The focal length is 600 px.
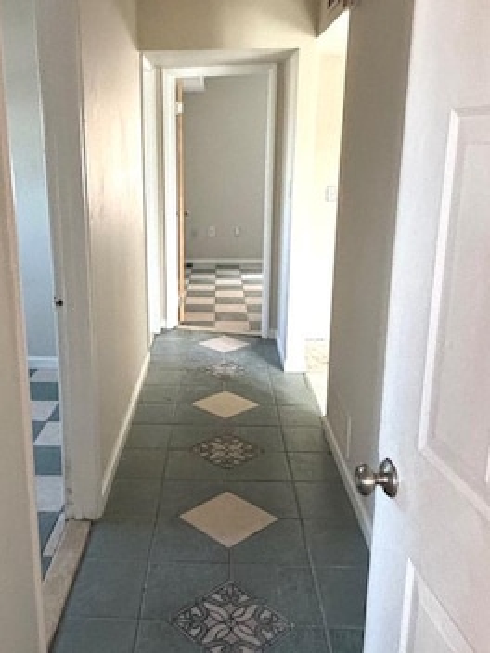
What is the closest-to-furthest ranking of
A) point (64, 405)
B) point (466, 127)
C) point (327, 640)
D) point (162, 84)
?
1. point (466, 127)
2. point (327, 640)
3. point (64, 405)
4. point (162, 84)

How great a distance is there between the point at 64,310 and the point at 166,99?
110 inches

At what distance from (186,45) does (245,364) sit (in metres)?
2.10

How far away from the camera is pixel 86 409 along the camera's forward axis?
93.0 inches

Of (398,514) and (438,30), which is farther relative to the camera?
(398,514)

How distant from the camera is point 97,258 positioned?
7.91 ft

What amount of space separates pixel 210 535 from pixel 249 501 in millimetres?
298

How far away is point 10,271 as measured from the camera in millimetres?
1368

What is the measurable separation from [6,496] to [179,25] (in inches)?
121

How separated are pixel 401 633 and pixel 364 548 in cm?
126

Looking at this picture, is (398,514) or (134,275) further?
(134,275)

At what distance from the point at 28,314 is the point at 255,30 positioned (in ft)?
7.57

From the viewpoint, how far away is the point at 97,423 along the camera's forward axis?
243 cm

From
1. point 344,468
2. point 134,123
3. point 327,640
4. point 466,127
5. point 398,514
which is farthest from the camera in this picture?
point 134,123

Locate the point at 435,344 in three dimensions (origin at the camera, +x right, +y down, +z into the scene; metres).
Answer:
(0.29, 0.03, 1.01)

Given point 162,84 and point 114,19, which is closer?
point 114,19

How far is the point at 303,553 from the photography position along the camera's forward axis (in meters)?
2.33

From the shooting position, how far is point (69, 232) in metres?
2.16

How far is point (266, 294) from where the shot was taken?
480cm

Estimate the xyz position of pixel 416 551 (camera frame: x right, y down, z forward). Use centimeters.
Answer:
(29, 39, 109)

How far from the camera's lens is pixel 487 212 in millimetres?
849

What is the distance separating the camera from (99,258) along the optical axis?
245 centimetres

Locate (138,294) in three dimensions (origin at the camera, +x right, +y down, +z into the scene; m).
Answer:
(-0.68, -0.21, 3.63)
